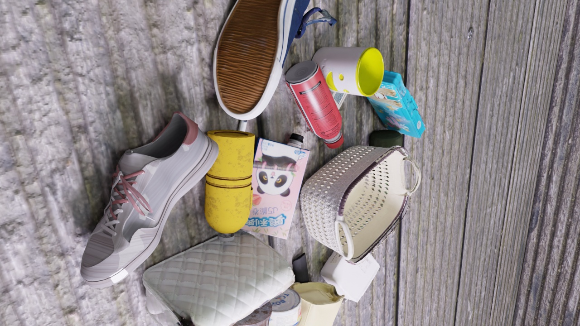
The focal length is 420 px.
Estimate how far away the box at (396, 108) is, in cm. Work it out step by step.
Edge pixels: (384, 71), (420, 137)
True size ~ 15.8 cm
Apparent size = sqrt((420 - 384)**2 + (137 - 71)**2) = 75 px
Distance = focal length * true size / apparent size = 420 * 15.8 / 75 = 88.5 cm
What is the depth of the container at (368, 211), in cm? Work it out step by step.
Edge pixels: (406, 149), (315, 240)
True size ~ 25.6 cm
Apparent size = sqrt((406 - 315)**2 + (240 - 149)**2) = 129 px
Distance = focal length * true size / apparent size = 420 * 25.6 / 129 = 83.3 cm
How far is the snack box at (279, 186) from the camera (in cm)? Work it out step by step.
Edge pixels: (293, 133), (272, 236)
True size ~ 17.5 cm
Apparent size = sqrt((293 - 272)**2 + (236 - 133)**2) = 105 px
Distance = focal length * true size / apparent size = 420 * 17.5 / 105 = 70.0 cm
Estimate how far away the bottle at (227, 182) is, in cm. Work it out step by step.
Edge pixels: (231, 130), (226, 234)
True size ~ 15.6 cm
Apparent size = sqrt((231 - 226)**2 + (234 - 130)**2) = 104 px
Distance = focal length * true size / apparent size = 420 * 15.6 / 104 = 63.0 cm
